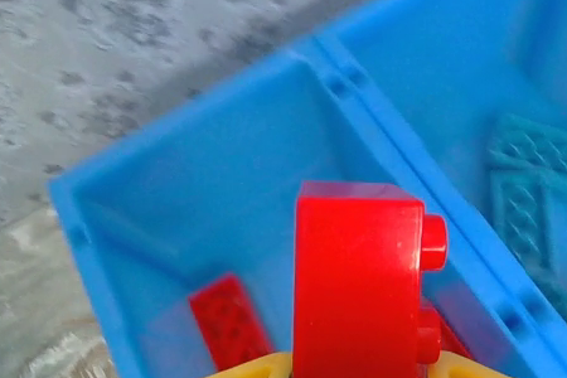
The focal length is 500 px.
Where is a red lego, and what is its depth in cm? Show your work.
Position in the image: (367, 238)
Edge pixels: (294, 339), (439, 343)
Size in pixels = sqrt((439 - 294)^2 + (343 - 339)^2) = 145 px
Physical size ≈ 2.2 cm
Depth = focal length * physical size / size in pixels = 500 * 2.2 / 145 = 7.6 cm
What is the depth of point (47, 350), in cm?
32.4
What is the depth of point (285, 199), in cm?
34.1
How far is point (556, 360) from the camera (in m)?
0.185
